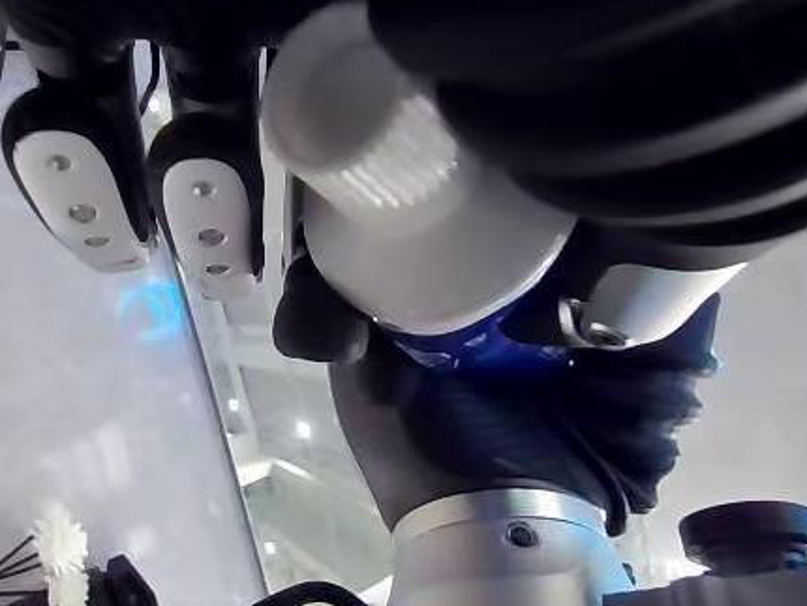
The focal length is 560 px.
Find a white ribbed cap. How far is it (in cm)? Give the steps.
Location: (383, 167)
Endpoints: (288, 38), (425, 226)
Span in pixels = √((425 - 288)² + (226 - 38)²) = 233 px
Physical span ≈ 3.0 cm
Depth = focal length · physical span / span in pixels = 560 · 3.0 / 233 = 7.2 cm
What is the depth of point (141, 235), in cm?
11.2
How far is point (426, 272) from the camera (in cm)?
8.7
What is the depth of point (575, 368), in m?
0.143
